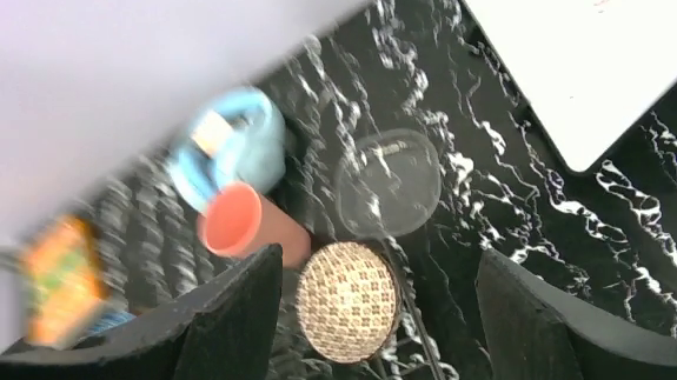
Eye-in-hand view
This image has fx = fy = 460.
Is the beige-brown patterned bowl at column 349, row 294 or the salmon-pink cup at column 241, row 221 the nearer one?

The beige-brown patterned bowl.

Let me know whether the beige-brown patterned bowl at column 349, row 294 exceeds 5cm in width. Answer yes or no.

Yes.

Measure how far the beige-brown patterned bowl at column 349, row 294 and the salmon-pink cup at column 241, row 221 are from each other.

Approx. 180mm.

